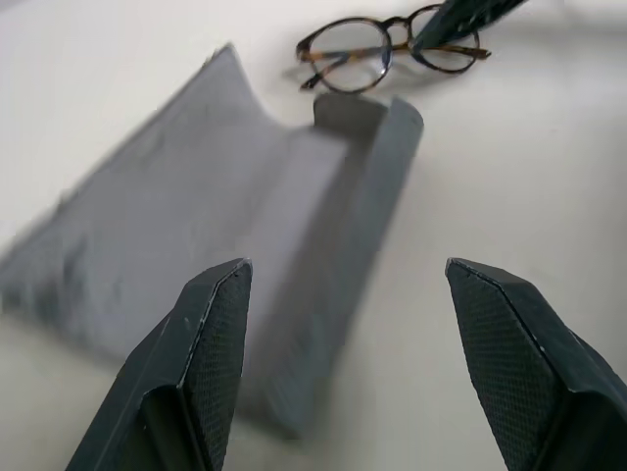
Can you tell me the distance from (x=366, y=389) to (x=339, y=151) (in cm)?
12.9

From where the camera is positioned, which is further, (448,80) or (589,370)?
(448,80)

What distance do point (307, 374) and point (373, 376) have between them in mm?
24

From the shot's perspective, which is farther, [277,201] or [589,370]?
[277,201]

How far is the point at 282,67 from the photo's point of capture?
0.870ft

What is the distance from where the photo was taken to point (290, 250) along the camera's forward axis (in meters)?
0.171

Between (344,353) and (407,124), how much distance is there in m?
0.110

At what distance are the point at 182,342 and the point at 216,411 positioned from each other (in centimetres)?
1.6

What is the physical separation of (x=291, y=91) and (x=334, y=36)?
2.84 inches

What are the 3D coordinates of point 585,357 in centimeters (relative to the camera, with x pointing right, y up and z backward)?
(4.4, -1.9, -6.1)

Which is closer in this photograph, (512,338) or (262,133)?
(512,338)

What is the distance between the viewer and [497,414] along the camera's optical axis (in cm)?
7.7

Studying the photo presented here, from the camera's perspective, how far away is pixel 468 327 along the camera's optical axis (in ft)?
0.301

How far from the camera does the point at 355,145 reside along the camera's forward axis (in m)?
0.212

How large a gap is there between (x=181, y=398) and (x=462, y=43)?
278 mm

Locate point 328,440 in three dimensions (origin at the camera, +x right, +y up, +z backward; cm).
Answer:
(0.4, -5.8, -11.0)

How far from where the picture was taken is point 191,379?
0.200 ft

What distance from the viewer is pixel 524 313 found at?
6.9 centimetres

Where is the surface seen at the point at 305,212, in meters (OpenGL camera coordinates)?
(-0.004, 0.012, -0.185)

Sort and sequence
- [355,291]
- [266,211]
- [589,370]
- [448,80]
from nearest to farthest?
[589,370] → [355,291] → [266,211] → [448,80]

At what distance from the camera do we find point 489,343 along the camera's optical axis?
0.261ft

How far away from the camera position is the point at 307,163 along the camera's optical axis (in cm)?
20.7

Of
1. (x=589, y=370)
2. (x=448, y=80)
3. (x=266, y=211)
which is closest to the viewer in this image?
(x=589, y=370)
